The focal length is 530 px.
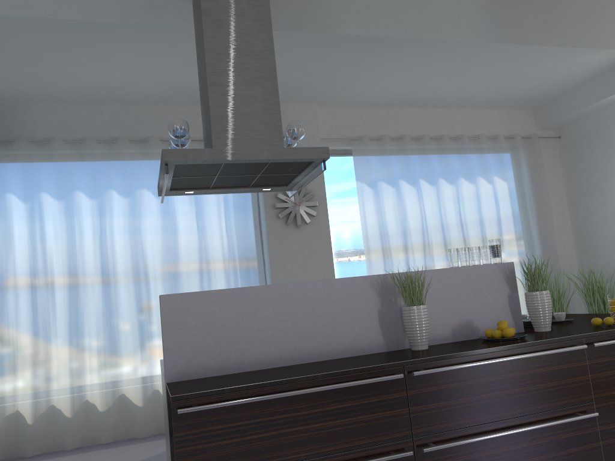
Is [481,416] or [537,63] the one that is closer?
[481,416]

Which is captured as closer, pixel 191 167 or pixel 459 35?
pixel 191 167

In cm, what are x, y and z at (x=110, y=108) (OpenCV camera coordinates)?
(-215, -132, 580)

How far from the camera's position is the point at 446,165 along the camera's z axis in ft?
22.4

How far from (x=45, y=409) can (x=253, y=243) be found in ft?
8.57

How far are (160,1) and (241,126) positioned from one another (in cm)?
110

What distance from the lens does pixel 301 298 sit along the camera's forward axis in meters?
2.97

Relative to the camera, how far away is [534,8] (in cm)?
405

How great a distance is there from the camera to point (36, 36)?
427cm

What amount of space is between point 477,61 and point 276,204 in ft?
8.67

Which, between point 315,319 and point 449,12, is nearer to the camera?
point 315,319

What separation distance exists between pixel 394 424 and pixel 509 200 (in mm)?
5206

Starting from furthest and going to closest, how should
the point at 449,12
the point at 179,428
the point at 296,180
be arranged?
1. the point at 449,12
2. the point at 296,180
3. the point at 179,428

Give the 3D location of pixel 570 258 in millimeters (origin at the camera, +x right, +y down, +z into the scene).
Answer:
(3611, 383, 7303)

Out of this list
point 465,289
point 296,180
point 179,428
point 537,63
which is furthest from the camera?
point 537,63

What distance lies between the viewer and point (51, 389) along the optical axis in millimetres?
5181

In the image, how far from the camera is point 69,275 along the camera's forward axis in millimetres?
5323

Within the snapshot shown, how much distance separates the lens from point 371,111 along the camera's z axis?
22.1 ft

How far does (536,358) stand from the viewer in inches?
111

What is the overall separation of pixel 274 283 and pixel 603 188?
4.42 metres

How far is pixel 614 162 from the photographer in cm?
667

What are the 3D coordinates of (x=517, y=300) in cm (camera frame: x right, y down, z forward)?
(133, 44, 339)

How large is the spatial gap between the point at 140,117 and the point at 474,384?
463 cm
